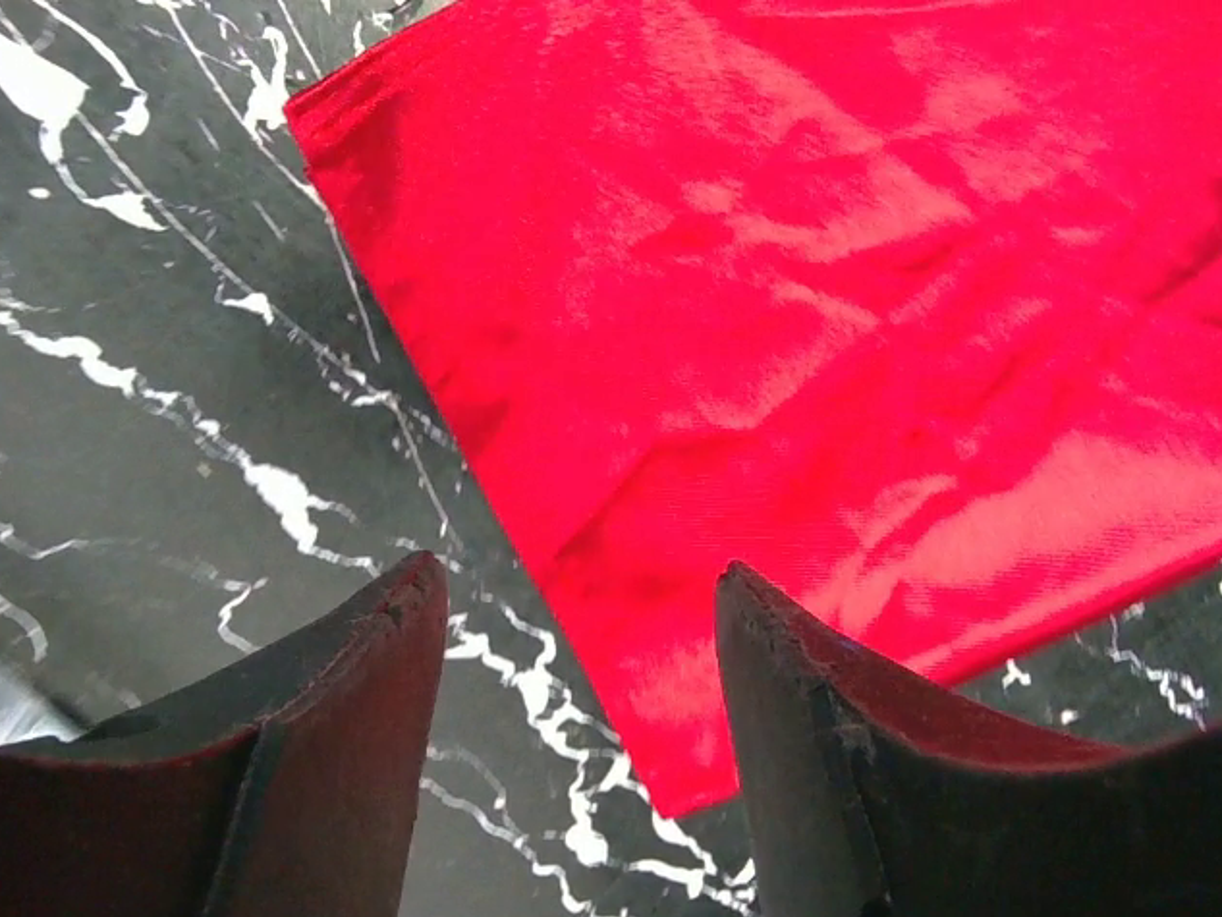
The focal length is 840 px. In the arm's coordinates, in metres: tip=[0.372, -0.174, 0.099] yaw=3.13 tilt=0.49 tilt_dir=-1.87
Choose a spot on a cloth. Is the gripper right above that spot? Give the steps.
Cloth: pixel (846, 275)
Going straight down, the gripper lands at: (534, 419)
Gap right in the image ≈ 0.083 m
Gap up in the image ≈ 0.036 m
Image right, in the arm's axes = (cos(yaw), sin(yaw)) = (cos(3.13), sin(3.13)) = (-1.000, 0.012)
Image up, in the arm's axes = (-sin(yaw), cos(yaw)) = (-0.012, -1.000)
Move = gap right · image right + gap up · image up = 0.083 · (-1.000, 0.012) + 0.036 · (-0.012, -1.000) = (-0.083, -0.035) m
New position = tip + move = (0.372, -0.174) + (-0.083, -0.035) = (0.289, -0.209) m
Distance to move = √((-0.083)² + (-0.035)²) = 0.090 m
Lined up (within 0.02 m)? 0.090 ≥ 0.02, so no
